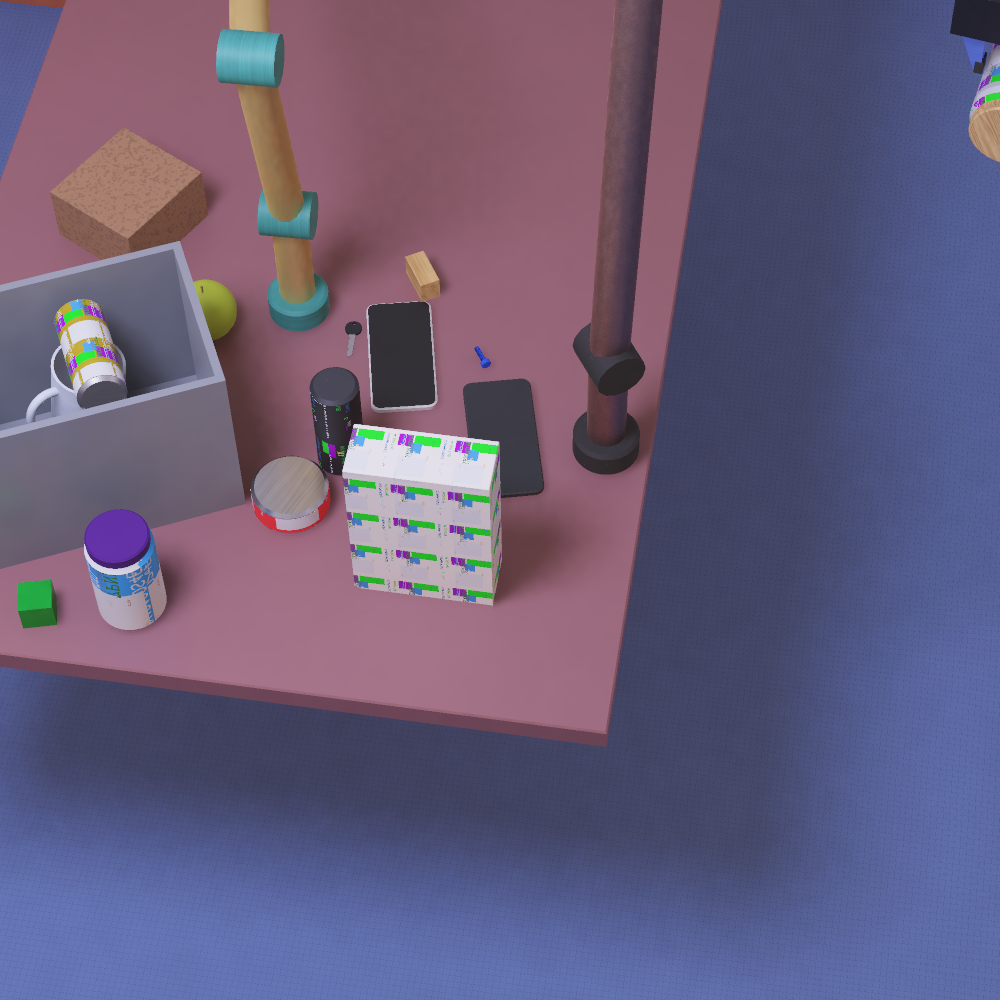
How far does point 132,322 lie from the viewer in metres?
2.802

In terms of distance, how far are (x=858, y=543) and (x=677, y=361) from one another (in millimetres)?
404

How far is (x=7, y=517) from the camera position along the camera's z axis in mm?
2692

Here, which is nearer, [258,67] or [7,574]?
[258,67]

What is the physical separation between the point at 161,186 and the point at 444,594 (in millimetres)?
628

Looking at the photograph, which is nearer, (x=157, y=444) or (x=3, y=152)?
(x=157, y=444)

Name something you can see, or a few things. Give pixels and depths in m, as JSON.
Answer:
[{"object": "box", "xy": [129, 198], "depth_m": 2.965}, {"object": "block", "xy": [422, 276], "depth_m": 2.952}]

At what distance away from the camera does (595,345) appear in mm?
2668

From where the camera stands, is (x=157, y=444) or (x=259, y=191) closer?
(x=157, y=444)

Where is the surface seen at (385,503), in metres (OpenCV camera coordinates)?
(-0.117, 0.004, 2.599)

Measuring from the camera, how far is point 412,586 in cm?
271.8

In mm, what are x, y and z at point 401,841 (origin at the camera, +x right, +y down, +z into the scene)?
(-127, 440, 3293)

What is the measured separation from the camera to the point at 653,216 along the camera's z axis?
3.039 metres

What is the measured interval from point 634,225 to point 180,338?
59.9 cm

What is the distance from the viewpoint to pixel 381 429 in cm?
259.5

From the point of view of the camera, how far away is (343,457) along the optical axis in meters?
2.793

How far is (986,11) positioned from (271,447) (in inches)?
35.70

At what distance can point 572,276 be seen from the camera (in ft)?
9.800
